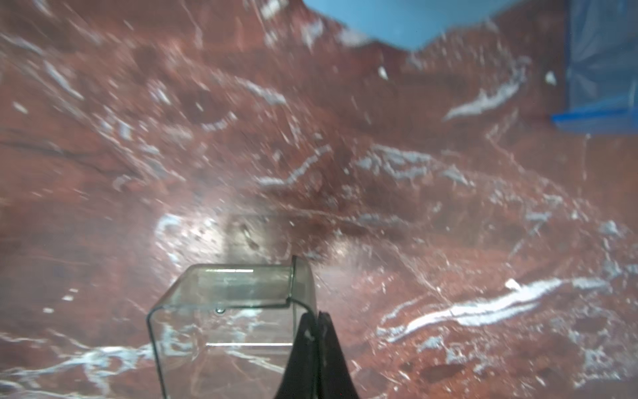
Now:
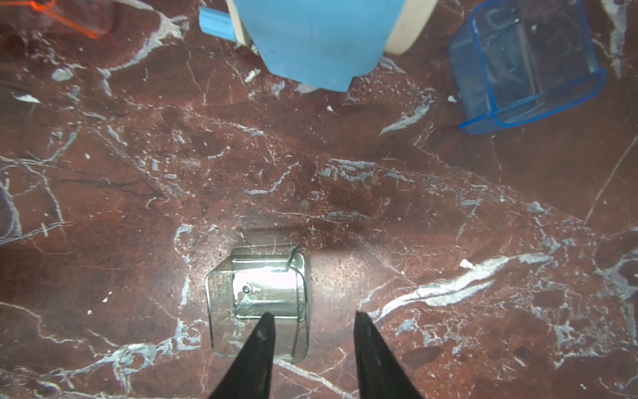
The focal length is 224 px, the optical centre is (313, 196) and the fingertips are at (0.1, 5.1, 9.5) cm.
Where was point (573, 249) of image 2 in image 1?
[633, 277]
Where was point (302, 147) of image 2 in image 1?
[337, 125]
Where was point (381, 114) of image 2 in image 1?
[453, 89]
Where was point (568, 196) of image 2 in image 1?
out of view
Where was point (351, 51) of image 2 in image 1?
out of view
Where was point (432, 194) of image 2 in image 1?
[494, 203]
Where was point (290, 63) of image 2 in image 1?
out of view
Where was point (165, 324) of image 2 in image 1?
[149, 327]
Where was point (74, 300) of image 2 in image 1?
[27, 296]
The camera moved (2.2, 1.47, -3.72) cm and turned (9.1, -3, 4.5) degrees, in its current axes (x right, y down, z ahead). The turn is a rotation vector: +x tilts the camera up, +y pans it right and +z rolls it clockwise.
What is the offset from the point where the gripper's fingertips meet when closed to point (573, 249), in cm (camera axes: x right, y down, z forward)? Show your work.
In image 1: (633, 277)
Lens distortion: small
Without the rotation = (633, 277) rotated by (-9.1, 3, -4.5) degrees = (704, 298)
Shift in x = 704 - 573 = 131 px
Pixels from centre = 704 - 313 = 391 px
Depth = (focal length * move right - pixels from centre * move ahead) / shift = (224 * 2.2 - 391 * (-3.72)) / 131 = (492.8 - (-1454.52)) / 131 = 1947.32 / 131 = 14.9 cm
Right of the camera ≈ 17.3 cm
Down from the camera ≈ 3.3 cm
From the fingertips = (right, down, depth) - fingertips = (17.3, 3.3, 14.9) - (0.1, 5.1, 9.5) = (17.2, -1.8, 5.4) cm
Would the fingertips close on that exact spot? no
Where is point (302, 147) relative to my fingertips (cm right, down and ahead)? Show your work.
In image 1: (337, 125)
Lens distortion: small
Without the rotation = (337, 125) rotated by (-9.1, 3, -4.5) degrees = (344, 160)
Shift in x = 344 - 302 = 42 px
Pixels from centre = 344 - 313 = 31 px
Depth = (focal length * move right - pixels from centre * move ahead) / shift = (224 * 2.2 - 31 * (-3.72)) / 42 = (492.8 - (-115.32)) / 42 = 608.12 / 42 = 14.5 cm
Right of the camera ≈ -0.7 cm
Down from the camera ≈ -3.0 cm
From the fingertips = (right, down, depth) - fingertips = (-0.7, -3.0, 14.5) - (0.1, 5.1, 9.5) = (-0.8, -8.1, 5.0) cm
Would the fingertips close on that exact spot? no
